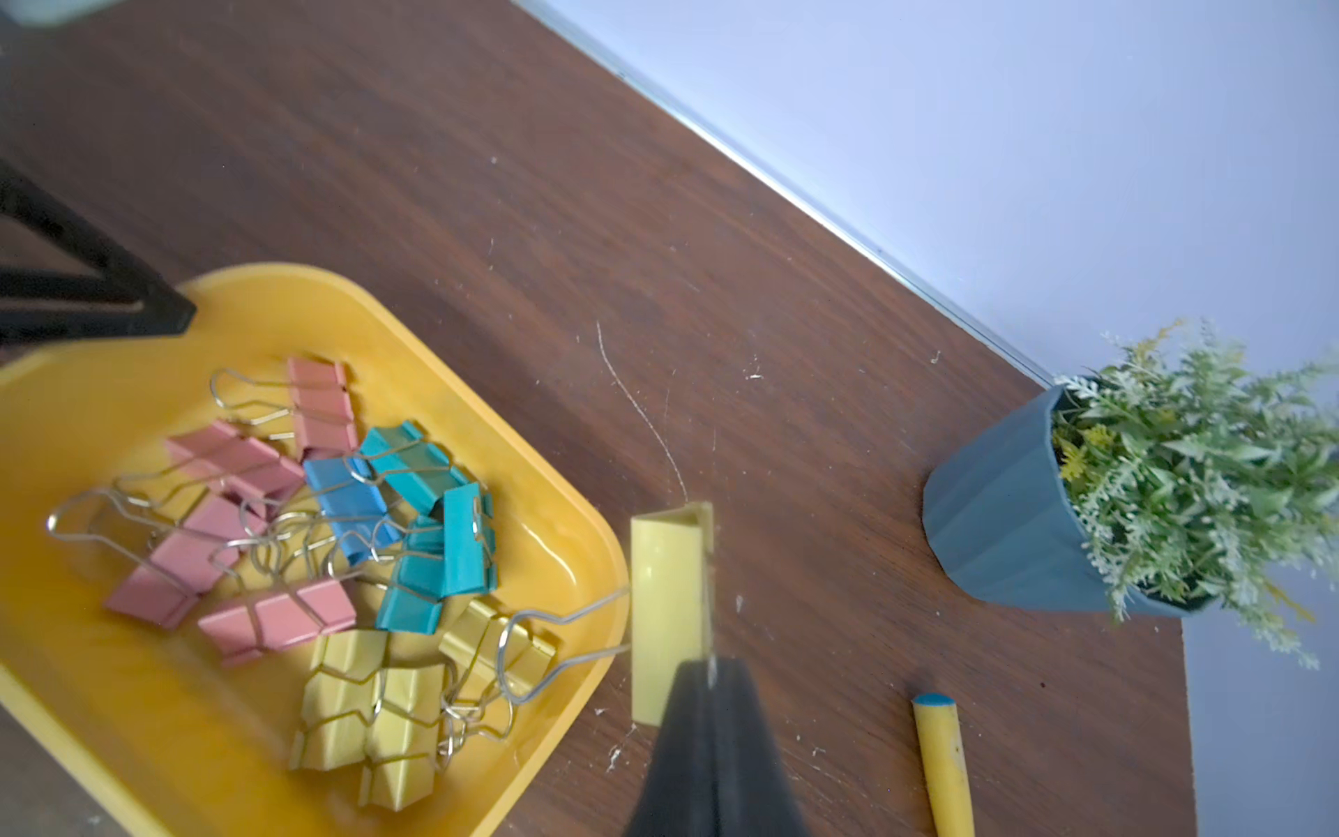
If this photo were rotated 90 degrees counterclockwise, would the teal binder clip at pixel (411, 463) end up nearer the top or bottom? bottom
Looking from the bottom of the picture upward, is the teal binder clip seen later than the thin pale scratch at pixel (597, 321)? no
